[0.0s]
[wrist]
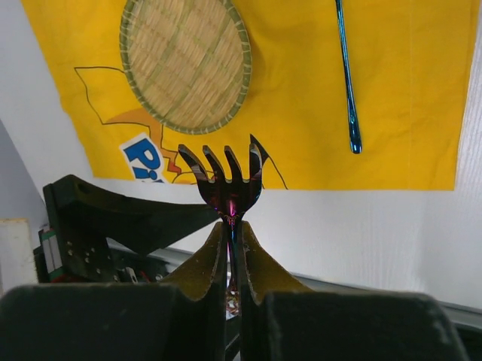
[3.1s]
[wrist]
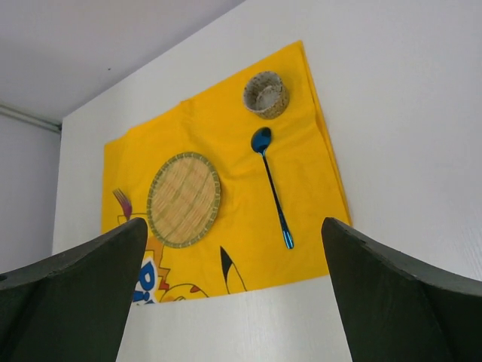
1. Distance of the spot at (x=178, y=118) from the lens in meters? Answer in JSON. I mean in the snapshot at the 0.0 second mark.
{"value_m": 0.385}
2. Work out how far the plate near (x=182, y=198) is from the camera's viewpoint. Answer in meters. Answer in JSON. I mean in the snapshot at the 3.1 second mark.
{"value_m": 0.560}
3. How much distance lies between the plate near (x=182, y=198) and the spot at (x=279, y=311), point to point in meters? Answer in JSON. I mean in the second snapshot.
{"value_m": 0.266}
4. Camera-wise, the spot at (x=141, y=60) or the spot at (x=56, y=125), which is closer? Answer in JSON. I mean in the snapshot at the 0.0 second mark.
{"value": "spot at (x=141, y=60)"}
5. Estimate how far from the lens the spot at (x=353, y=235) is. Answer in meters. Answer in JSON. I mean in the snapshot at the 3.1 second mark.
{"value_m": 0.118}
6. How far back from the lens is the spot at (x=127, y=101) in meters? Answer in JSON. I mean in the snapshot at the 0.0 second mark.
{"value_m": 0.423}
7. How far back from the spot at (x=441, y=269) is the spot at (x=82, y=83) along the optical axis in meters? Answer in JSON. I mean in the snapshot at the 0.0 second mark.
{"value_m": 0.095}
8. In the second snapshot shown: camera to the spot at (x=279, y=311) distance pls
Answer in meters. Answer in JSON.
{"value_m": 0.424}
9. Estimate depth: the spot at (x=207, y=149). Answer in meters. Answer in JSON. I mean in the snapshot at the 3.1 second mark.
{"value_m": 0.558}
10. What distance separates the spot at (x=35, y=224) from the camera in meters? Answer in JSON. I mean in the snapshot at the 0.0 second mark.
{"value_m": 0.744}
